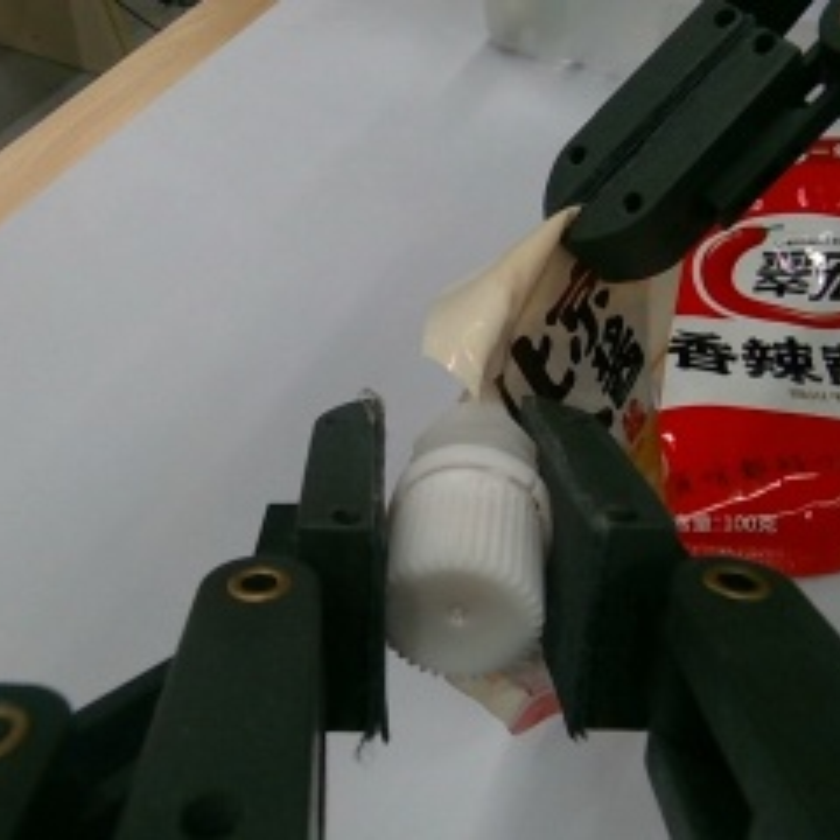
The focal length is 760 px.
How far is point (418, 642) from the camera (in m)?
0.088
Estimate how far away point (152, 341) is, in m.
0.343
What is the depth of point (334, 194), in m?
0.387
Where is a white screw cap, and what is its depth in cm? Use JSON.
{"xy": [470, 519], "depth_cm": 8.6}
